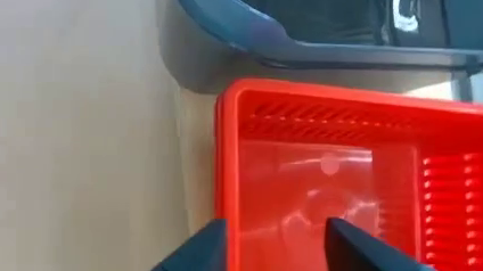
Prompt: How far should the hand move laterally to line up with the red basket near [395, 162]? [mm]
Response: Right: 83 mm

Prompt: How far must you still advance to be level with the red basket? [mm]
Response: 137 mm

